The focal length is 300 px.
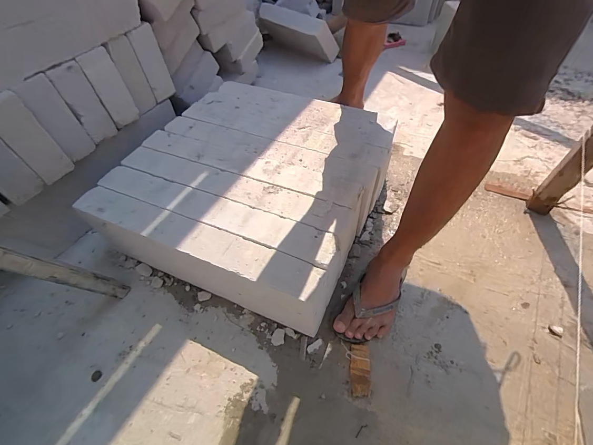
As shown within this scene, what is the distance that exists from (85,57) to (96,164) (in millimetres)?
247

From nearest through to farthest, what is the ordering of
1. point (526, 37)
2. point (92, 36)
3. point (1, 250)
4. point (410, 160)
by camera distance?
point (526, 37) → point (1, 250) → point (92, 36) → point (410, 160)

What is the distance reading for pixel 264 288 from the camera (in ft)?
1.79

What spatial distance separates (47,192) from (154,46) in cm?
47.6

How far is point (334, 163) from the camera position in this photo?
709 millimetres

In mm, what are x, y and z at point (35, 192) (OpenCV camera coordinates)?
(-578, -66, 654)

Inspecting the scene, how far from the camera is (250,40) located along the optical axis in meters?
1.15

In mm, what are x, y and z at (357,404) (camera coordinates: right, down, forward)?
(118, 351, 573)

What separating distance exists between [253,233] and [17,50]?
571 mm

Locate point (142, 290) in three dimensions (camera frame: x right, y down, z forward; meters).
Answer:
(-0.380, 0.167, 0.732)

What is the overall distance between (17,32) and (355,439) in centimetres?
99.0

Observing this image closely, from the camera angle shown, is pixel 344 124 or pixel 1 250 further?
pixel 344 124

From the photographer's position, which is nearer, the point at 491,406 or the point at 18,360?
the point at 491,406

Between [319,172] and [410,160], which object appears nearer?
[319,172]

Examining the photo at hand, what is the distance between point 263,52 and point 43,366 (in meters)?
1.35

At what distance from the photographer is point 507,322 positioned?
2.166 feet

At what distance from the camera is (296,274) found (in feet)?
1.77

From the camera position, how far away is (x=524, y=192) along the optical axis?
34.44 inches

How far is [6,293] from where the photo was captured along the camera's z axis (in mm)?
724

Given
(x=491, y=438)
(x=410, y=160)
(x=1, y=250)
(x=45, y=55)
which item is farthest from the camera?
(x=410, y=160)

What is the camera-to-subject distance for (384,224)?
2.747ft

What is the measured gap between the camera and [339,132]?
78.6 cm

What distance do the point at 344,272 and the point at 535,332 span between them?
1.405ft
